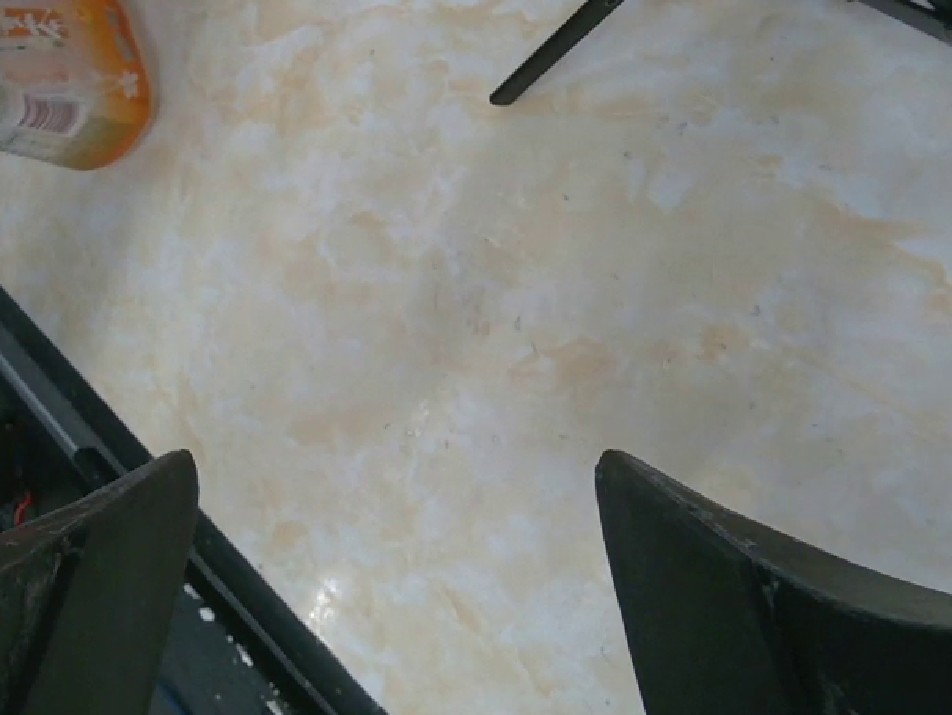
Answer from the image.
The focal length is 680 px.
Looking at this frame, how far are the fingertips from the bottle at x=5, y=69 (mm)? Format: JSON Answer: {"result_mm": 299}
